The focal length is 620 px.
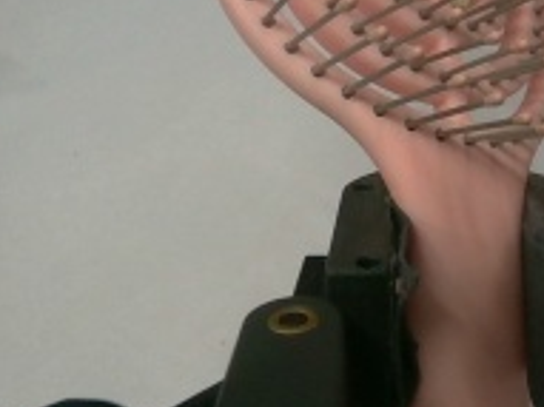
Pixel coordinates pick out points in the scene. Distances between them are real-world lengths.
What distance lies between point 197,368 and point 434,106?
135 mm

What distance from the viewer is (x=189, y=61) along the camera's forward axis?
0.313 metres

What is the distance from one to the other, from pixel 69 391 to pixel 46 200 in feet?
0.304

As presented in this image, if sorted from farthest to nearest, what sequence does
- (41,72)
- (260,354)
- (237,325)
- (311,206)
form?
1. (41,72)
2. (311,206)
3. (237,325)
4. (260,354)

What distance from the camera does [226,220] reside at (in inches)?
9.08

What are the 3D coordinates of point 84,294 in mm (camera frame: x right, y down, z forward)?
(-61, 30, 224)

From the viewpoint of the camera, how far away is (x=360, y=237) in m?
0.080

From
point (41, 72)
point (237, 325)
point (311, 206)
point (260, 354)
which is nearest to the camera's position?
point (260, 354)

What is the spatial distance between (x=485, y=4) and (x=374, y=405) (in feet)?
0.173

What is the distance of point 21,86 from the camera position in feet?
1.100

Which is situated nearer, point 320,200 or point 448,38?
point 448,38

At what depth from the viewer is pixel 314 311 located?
0.241 feet

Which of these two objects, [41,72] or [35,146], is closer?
[35,146]

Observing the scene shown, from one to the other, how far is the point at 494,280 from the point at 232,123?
19.9 cm

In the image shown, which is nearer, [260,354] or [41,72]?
[260,354]

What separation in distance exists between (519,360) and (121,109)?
0.248 meters

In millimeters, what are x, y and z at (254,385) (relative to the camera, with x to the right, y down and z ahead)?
(-1, 18, 63)

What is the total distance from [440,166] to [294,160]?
0.548 ft

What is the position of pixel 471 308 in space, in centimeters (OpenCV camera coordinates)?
(2.7, 1.4, 8.0)

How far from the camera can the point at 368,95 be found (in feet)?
0.256

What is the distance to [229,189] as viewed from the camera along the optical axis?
0.792 ft

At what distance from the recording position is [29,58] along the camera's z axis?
35.4cm

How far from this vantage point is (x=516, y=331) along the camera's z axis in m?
0.082
